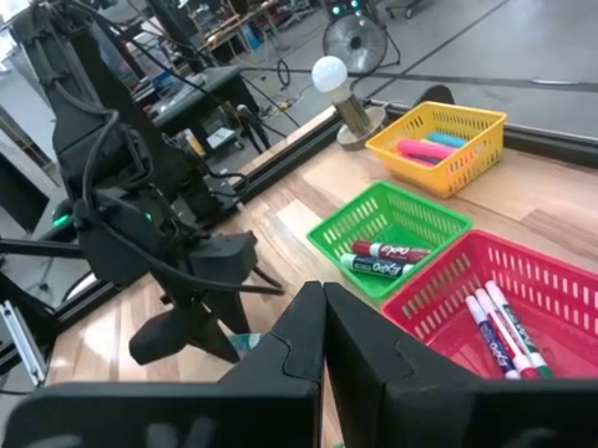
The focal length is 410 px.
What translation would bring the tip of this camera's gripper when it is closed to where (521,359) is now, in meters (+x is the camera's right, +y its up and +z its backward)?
(0.148, -0.075, -0.175)

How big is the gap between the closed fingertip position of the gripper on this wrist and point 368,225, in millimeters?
382

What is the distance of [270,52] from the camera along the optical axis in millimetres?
4781

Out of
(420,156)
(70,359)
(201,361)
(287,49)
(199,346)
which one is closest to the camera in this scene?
(199,346)

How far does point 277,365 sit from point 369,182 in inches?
21.61

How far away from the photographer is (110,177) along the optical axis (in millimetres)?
347

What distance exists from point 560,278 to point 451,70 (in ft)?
9.60

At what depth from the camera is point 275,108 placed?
3.62m

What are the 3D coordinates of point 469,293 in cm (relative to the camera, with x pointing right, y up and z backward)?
(14.6, -5.9, -35.2)

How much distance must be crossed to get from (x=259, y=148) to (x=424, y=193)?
124.2cm

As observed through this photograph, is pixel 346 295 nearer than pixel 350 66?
Yes

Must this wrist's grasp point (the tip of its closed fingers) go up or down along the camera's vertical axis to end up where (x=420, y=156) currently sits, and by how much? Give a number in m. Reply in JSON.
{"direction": "up", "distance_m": 0.108}

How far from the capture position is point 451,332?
1.118 feet

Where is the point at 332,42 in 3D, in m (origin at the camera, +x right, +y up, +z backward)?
(0.285, 1.580, -3.534)

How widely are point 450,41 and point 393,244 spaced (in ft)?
11.22

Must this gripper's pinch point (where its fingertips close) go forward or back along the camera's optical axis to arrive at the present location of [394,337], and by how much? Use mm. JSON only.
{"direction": "back", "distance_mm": 37}

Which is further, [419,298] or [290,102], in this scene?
[290,102]

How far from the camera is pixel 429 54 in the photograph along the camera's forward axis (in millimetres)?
3296

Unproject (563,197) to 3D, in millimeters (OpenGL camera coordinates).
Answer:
(255, 26, -397)

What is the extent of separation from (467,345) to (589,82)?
223.8 cm

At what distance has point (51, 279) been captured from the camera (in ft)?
10.33

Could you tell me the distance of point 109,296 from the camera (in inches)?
28.06

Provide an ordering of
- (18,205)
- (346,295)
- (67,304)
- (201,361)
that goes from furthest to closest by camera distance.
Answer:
1. (18,205)
2. (67,304)
3. (201,361)
4. (346,295)

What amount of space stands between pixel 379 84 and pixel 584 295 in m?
3.23

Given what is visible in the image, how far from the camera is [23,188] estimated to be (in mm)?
3503

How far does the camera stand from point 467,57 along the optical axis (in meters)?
2.88

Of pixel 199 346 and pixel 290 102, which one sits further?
pixel 290 102
